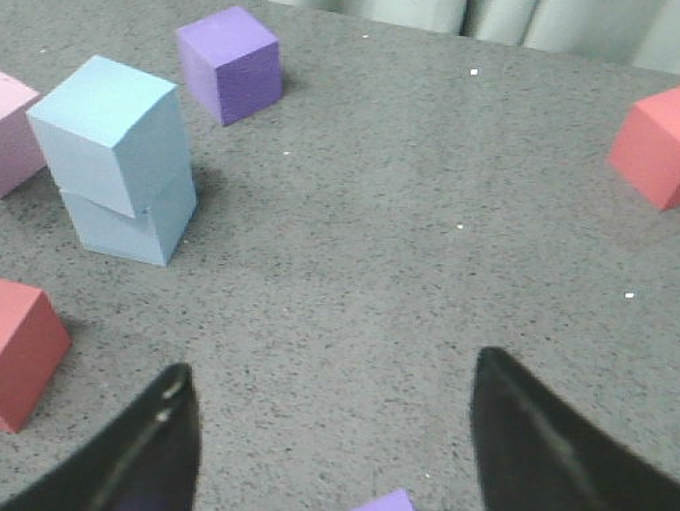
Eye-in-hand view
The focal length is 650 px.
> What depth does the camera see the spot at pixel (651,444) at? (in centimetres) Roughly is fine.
39 cm
